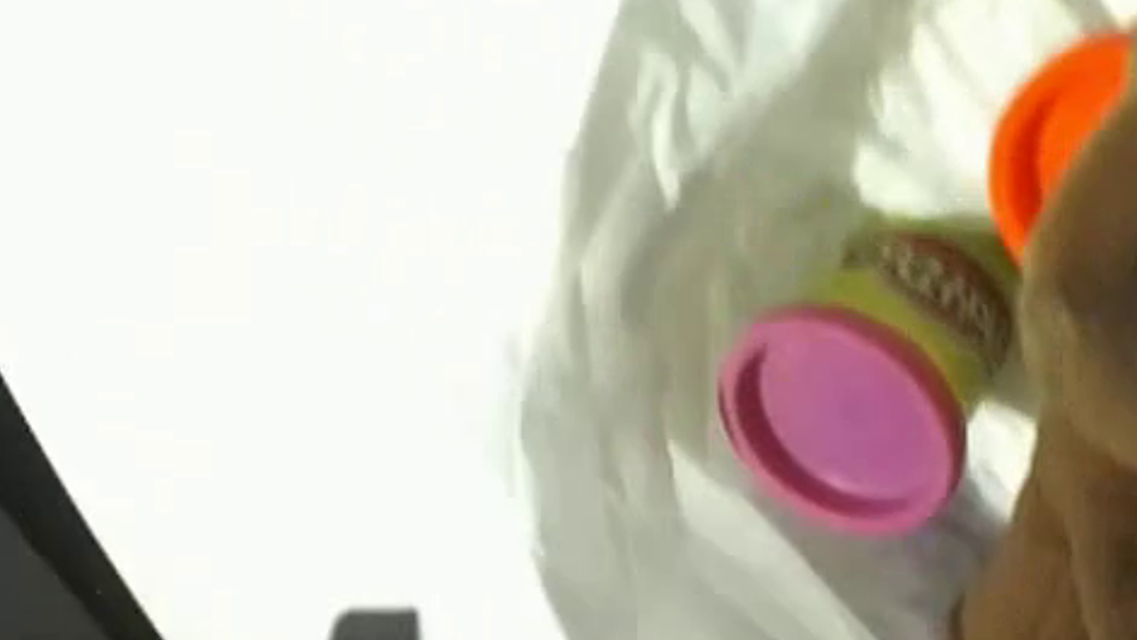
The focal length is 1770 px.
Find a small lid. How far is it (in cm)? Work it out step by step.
Location: (843, 423)
Edges: (739, 342), (947, 498)
Size in pixels = √((947 − 739)² + (498 − 342)²) = 260 px
Physical size ≈ 5.0 cm
Depth = focal length × physical size / size in pixels = 1770 × 5.0 / 260 = 34.0 cm
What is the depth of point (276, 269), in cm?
50.7
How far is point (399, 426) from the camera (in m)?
0.52
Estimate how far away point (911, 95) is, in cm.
34.4
